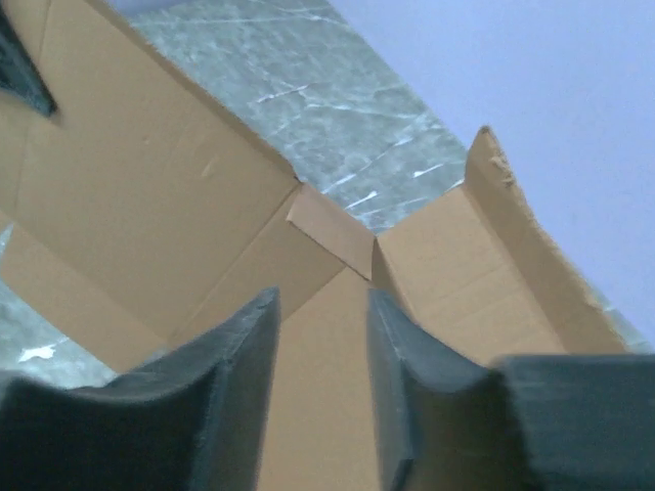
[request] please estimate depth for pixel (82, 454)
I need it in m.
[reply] 0.037 m
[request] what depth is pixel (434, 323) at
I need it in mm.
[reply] 241 mm
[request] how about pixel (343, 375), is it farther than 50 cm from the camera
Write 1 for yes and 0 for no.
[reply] 0
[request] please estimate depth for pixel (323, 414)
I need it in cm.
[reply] 30.4 cm
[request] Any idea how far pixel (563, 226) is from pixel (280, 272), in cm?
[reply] 40.1 cm
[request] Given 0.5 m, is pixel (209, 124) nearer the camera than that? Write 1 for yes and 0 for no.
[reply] 1
